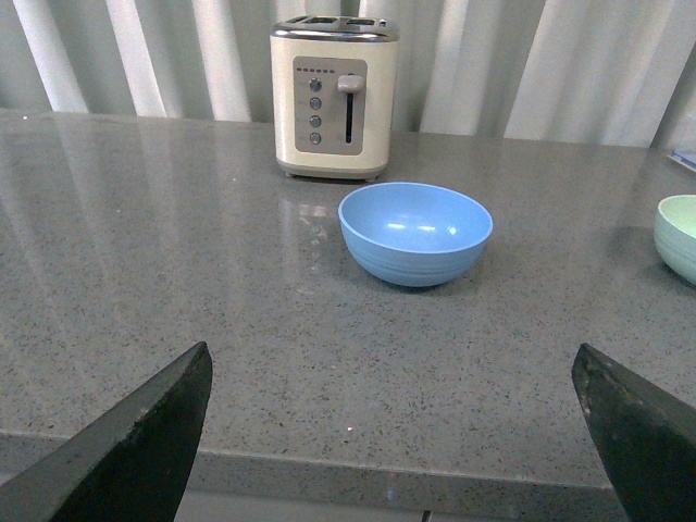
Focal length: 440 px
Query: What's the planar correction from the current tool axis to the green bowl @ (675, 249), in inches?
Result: Move 11.3 inches right and 4.3 inches down.
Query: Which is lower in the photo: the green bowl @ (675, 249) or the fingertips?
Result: In the photo, the fingertips appear lower than the green bowl @ (675, 249).
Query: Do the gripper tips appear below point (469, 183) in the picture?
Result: Yes.
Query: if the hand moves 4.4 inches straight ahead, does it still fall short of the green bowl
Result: yes
